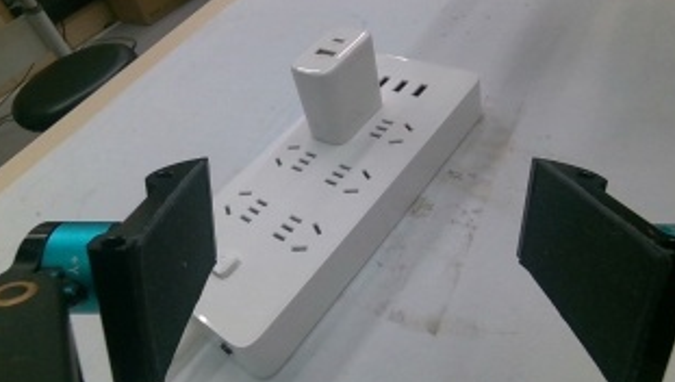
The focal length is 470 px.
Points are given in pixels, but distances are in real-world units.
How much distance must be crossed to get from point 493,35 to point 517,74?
0.060 meters

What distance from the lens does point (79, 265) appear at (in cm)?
7.7

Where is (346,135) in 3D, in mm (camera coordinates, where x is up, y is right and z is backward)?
(32, 5, -272)

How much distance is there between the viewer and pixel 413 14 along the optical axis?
1.411ft

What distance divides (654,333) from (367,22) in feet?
1.341

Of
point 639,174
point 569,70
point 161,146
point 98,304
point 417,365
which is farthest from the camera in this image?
point 161,146

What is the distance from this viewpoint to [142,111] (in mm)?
416

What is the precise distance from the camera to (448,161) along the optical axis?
0.286m

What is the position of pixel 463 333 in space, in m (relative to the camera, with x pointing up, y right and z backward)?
(-0.063, 0.055, -0.209)

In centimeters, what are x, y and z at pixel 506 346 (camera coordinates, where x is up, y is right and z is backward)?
(-6.6, 7.1, -20.1)

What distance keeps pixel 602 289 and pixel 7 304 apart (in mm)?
91

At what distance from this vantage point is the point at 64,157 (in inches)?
15.38

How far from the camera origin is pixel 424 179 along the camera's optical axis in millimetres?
269

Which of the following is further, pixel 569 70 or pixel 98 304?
pixel 569 70

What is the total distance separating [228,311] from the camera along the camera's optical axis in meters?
0.208

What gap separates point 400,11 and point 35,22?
172.5cm

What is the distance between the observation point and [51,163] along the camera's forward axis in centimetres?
38.8

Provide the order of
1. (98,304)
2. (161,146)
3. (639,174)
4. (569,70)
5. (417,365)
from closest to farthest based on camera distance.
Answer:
1. (98,304)
2. (417,365)
3. (639,174)
4. (569,70)
5. (161,146)

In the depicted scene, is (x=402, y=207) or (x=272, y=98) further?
(x=272, y=98)

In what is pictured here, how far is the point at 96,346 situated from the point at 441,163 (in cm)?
21.7

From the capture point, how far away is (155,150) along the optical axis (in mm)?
366

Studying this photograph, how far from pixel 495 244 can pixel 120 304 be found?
201 millimetres

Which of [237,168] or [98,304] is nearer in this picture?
[98,304]
